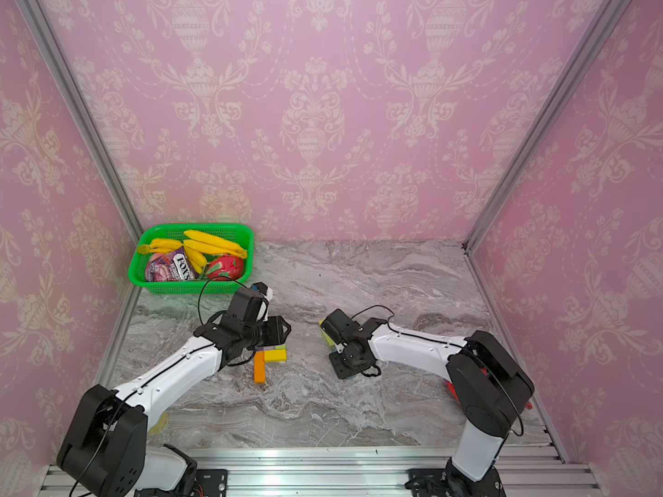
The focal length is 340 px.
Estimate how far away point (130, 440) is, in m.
0.415
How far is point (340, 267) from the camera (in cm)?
117.2
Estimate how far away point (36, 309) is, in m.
0.749
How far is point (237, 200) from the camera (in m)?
1.111
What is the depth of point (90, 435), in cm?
45.6
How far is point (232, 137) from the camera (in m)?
0.943
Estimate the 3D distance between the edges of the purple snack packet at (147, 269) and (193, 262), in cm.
13.9
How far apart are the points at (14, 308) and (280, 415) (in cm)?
63.3
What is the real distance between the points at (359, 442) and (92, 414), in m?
0.610
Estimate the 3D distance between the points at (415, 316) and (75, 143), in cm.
106.2
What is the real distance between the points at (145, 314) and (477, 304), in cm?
104.0
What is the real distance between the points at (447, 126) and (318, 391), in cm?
79.2
